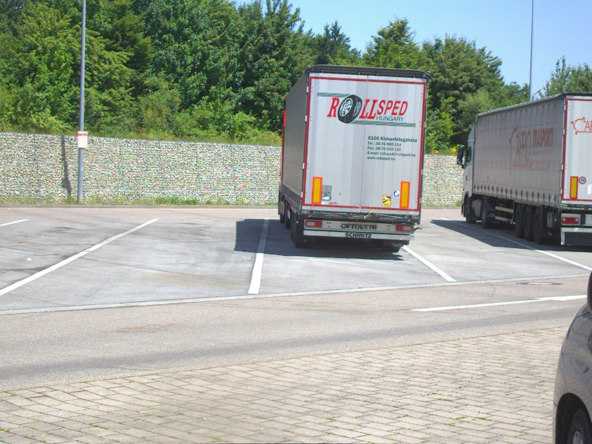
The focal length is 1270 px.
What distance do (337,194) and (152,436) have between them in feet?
64.5

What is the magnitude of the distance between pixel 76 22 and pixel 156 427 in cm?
4646

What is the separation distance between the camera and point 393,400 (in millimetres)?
8630

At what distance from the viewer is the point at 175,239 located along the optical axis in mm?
29752

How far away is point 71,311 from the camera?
15993 millimetres

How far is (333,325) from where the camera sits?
14460mm

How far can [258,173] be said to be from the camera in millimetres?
55065

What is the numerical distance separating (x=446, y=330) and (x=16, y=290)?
6957mm

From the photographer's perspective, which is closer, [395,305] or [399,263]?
[395,305]

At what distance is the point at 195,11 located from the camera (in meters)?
57.8

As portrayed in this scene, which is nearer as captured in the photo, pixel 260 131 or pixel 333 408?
pixel 333 408

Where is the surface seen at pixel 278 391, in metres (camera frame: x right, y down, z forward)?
(-0.12, 1.18, 8.87)

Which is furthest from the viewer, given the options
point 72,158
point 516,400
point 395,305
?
point 72,158

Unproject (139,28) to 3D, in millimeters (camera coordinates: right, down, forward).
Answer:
(-6868, -8431, 55535)

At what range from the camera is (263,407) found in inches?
323

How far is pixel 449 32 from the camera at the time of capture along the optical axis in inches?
2893

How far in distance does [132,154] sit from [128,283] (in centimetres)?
3099

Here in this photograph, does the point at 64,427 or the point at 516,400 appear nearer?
the point at 64,427

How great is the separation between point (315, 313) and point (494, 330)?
273 centimetres

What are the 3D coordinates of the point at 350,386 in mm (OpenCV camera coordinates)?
(392, 1186, 9205)

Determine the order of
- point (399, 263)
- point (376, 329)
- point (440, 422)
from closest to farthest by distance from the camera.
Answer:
point (440, 422) < point (376, 329) < point (399, 263)

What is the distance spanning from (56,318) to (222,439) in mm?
8245

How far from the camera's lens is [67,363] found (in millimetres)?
10813
